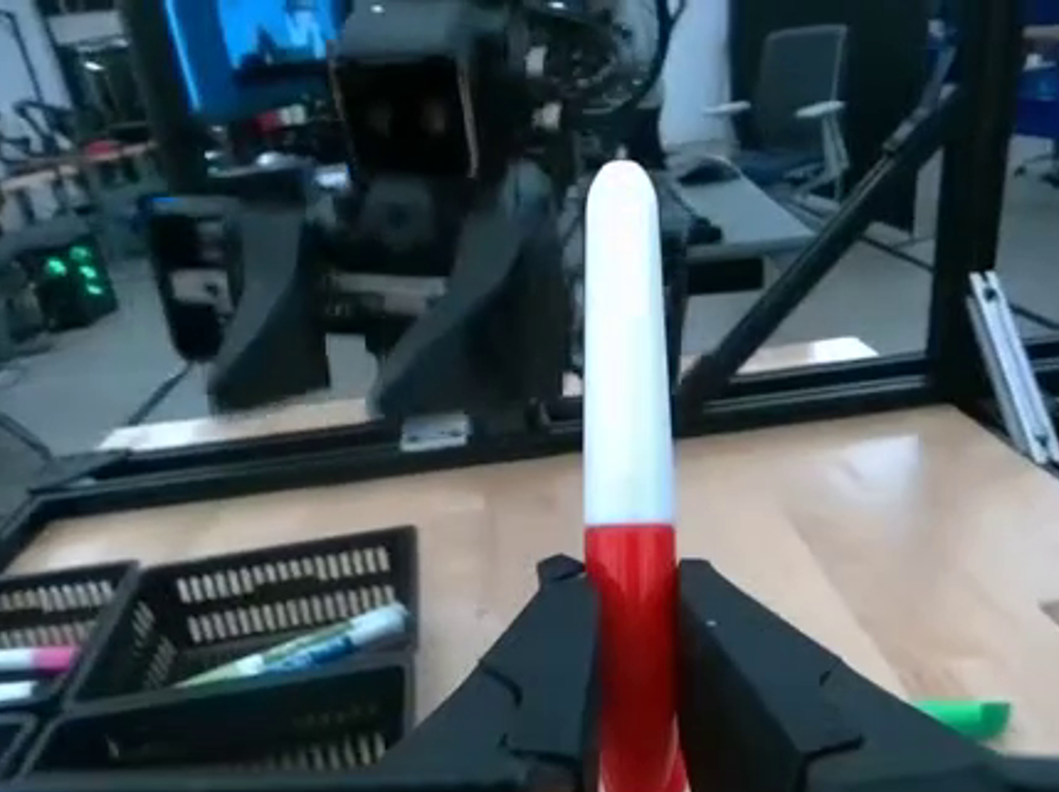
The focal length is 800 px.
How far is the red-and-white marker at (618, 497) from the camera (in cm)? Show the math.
True span ≈ 1.2 cm
Endpoints: (583, 499), (675, 495)
Apparent span = √((675 − 583)² + (499 − 495)²) = 92 px
Depth = focal length × true span ÷ apparent span = 800 × 1.2 ÷ 92 = 10.4 cm
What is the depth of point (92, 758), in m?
0.34
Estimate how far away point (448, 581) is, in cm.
48.8
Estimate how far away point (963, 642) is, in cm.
39.2
